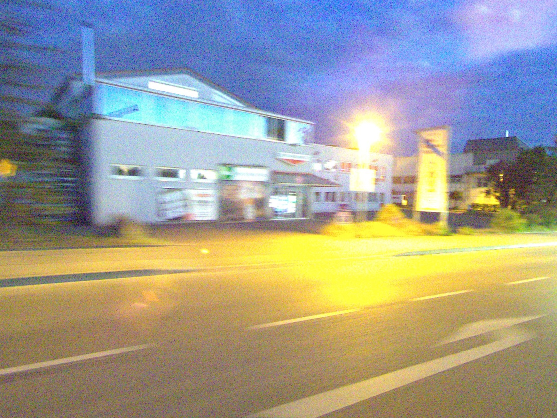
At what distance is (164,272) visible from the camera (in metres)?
7.15

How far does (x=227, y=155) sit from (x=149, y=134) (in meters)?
4.89

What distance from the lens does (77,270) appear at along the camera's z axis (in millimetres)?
6612

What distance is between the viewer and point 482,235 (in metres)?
17.5

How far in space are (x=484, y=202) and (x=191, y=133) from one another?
200 feet

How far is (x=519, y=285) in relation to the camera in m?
7.47

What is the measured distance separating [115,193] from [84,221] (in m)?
3.32

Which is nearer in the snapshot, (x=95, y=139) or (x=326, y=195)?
(x=95, y=139)

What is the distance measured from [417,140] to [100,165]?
1623 centimetres

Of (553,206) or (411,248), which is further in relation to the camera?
(553,206)

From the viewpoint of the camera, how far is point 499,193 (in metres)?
42.5

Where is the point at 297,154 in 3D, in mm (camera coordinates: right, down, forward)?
(1335, -3729, 24679)

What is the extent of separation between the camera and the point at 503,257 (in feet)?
38.4

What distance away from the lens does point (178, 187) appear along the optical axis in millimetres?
19103

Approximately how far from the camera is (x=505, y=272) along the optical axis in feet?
29.3

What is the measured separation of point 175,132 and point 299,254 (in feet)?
39.8

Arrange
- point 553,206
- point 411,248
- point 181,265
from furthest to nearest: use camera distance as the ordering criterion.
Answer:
point 553,206 > point 411,248 > point 181,265

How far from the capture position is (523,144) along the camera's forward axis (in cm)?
6631

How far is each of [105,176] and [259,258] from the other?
1122 centimetres

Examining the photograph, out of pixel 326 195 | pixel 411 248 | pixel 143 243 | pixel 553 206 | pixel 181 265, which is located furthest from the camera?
pixel 326 195

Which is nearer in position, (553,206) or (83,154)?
(83,154)

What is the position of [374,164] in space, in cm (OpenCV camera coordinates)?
(1131, -501, 4100)

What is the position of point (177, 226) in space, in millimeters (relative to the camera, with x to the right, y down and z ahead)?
(-5462, 922, 18259)
